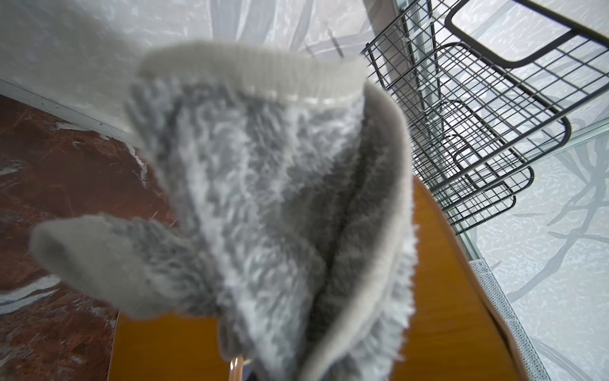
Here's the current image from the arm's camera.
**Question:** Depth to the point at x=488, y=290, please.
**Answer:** Estimated at 661 millimeters.

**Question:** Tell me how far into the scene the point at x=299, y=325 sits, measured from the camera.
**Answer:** The camera is 61 millimeters from the point at x=299, y=325.

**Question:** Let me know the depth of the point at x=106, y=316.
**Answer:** Maybe 220 millimeters.

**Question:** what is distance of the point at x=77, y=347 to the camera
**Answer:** The depth is 196 millimeters.

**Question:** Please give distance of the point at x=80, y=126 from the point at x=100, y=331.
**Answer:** 229 millimeters or so.

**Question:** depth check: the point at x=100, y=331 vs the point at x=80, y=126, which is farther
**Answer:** The point at x=80, y=126, by depth.

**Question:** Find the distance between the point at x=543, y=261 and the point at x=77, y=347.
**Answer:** Somewhere around 1031 millimeters.

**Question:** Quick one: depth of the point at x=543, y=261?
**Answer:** It's 638 millimeters away.

